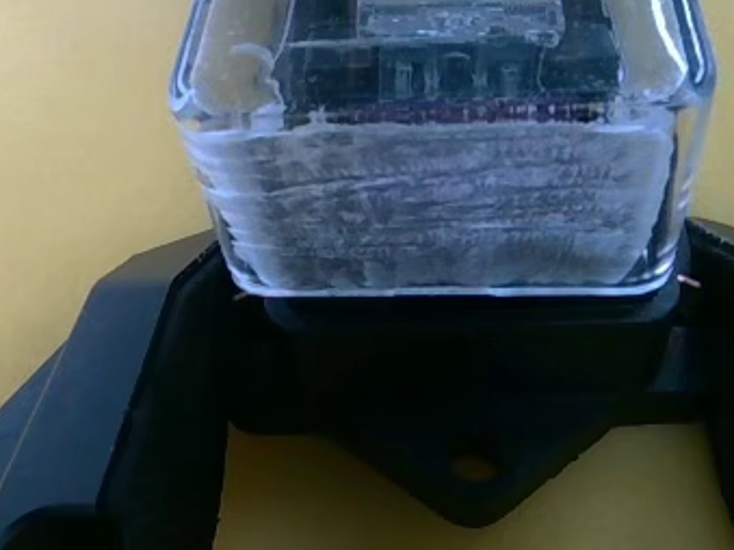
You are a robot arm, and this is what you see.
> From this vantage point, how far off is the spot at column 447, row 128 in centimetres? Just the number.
7.2
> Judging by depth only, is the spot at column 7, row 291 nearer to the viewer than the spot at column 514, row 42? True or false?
false
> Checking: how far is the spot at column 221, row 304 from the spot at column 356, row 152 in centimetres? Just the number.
1.9
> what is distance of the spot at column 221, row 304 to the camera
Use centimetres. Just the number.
7.8
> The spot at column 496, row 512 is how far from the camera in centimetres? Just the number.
8.6
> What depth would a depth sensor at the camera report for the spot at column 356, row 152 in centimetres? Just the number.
7.2
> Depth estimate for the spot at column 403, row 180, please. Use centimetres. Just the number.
7.5
